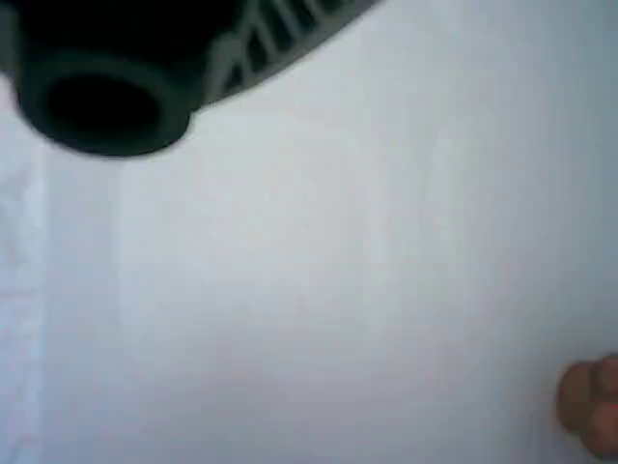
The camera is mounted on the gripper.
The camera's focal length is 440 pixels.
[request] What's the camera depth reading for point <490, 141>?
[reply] 20.4 cm
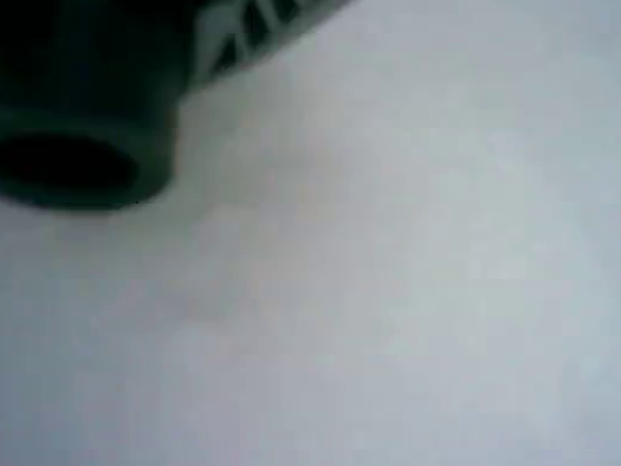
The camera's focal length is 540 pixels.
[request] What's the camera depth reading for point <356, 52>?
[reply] 12.3 cm
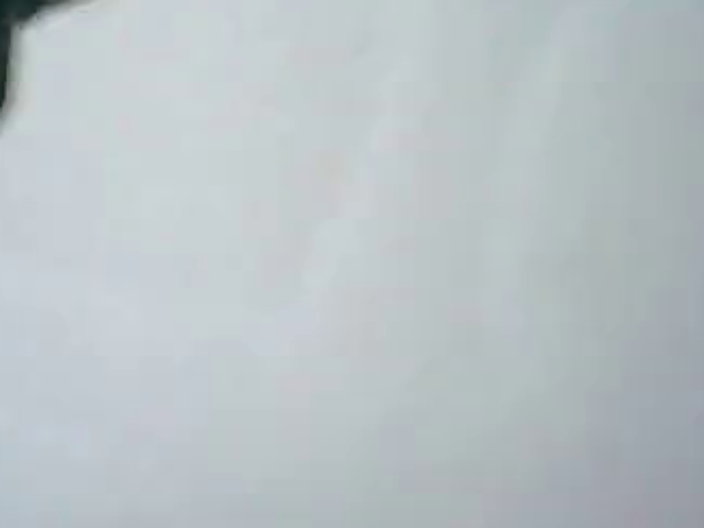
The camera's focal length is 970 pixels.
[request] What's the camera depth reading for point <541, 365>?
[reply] 25.6 cm
